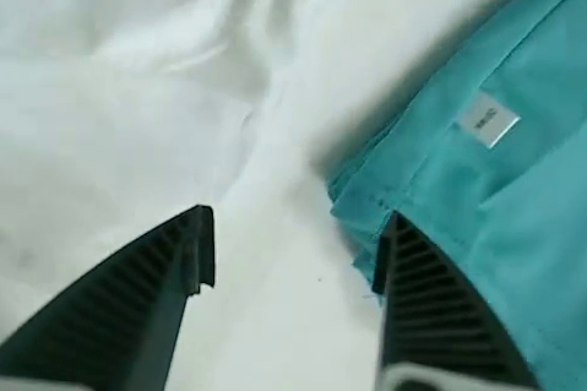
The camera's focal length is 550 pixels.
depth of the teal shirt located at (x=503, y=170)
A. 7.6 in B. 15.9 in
A. 7.6 in
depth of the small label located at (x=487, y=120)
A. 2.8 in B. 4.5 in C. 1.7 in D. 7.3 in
D. 7.3 in
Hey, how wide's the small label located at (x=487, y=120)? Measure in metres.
0.015 m
